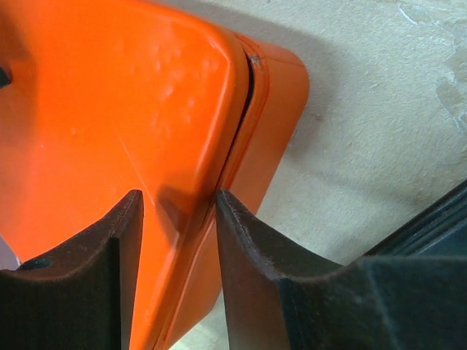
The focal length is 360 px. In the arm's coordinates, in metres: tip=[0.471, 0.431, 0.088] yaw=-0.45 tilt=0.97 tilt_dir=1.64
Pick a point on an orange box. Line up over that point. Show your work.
Orange box: at (150, 104)
Going straight down, the gripper lands at: (178, 195)
Error right in the image ≈ -0.012 m
Error up in the image ≈ 0.038 m
Image right, in the arm's axes = (cos(yaw), sin(yaw)) = (cos(-0.45), sin(-0.45)) = (0.900, -0.435)
Image up, in the arm's axes = (-sin(yaw), cos(yaw)) = (0.435, 0.900)
Move = error right * image right + error up * image up = -0.012 * (0.900, -0.435) + 0.038 * (0.435, 0.900) = (0.006, 0.039) m
New position = tip + move = (0.471, 0.431) + (0.006, 0.039) = (0.477, 0.470) m
Distance to move = sqrt(0.006^2 + 0.039^2) = 0.039 m
Already lined up (within 0.02 m)? 0.039 >= 0.02, so no
